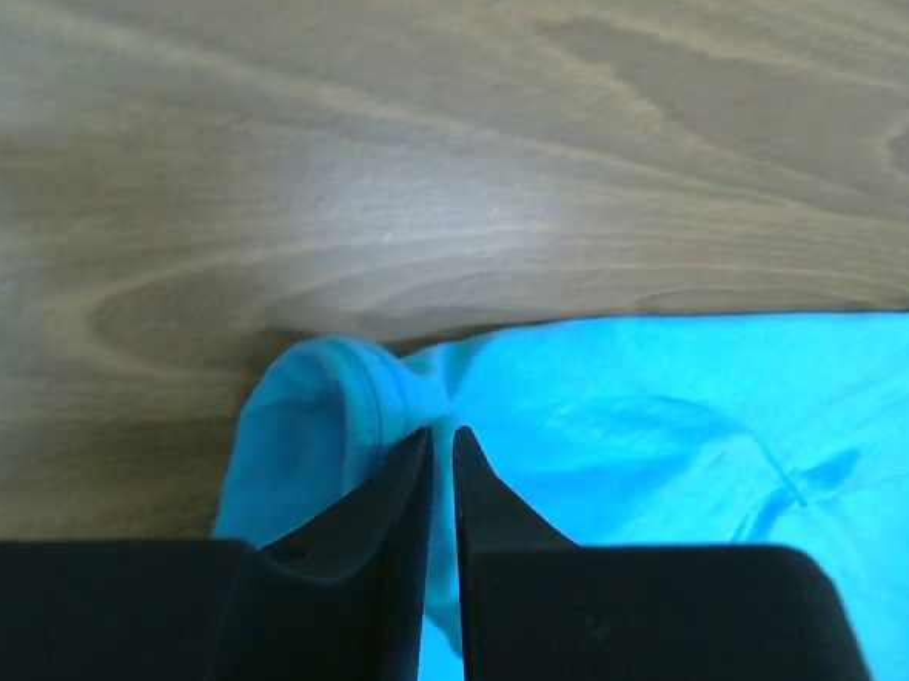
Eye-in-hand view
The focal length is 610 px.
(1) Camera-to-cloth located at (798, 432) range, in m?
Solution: 0.25 metres
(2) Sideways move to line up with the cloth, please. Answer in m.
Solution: 0.15 metres to the right
